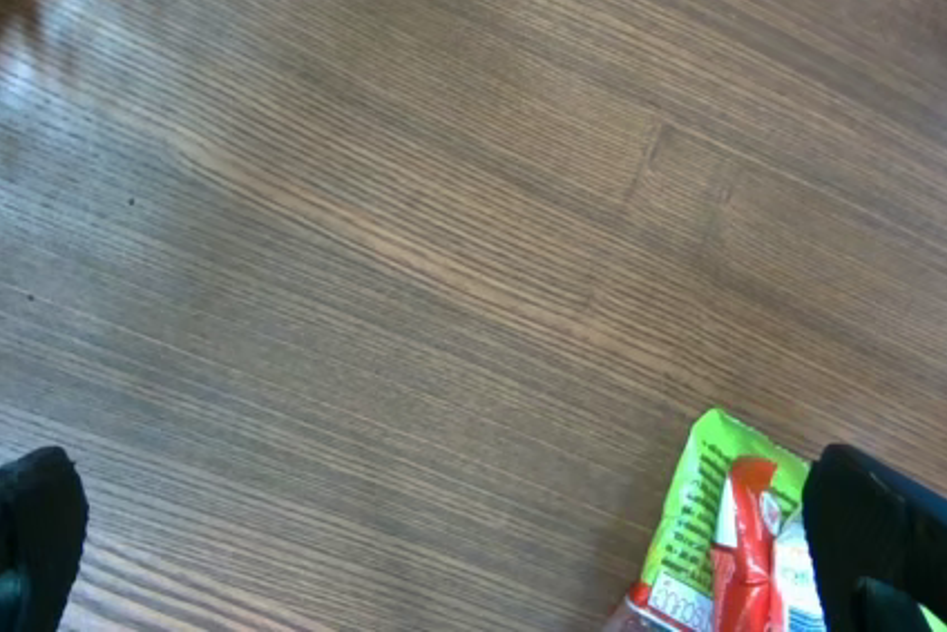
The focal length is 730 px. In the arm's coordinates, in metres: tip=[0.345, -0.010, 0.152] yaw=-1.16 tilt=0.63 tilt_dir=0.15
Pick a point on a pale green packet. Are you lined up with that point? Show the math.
Pale green packet: at (673, 590)
Where the gripper would land, going straight down: (361, 395)
Offset right in the picture ≈ 0.107 m
Offset up in the picture ≈ -0.065 m
Picture right, in the arm's axes = (cos(yaw), sin(yaw)) = (cos(-1.16), sin(-1.16)) = (0.399, -0.917)
Picture up, in the arm's axes = (-sin(yaw), cos(yaw)) = (0.917, 0.399)
Move = offset right · picture right + offset up · picture up = 0.107 · (0.399, -0.917) + (-0.065) · (0.917, 0.399) = (-0.017, -0.124) m
New position = tip + move = (0.345, -0.010) + (-0.017, -0.124) = (0.328, -0.134) m
Distance to move = √((-0.017)² + (-0.124)²) = 0.125 m
Lined up (within 0.02 m)? 0.125 ≥ 0.02, so no
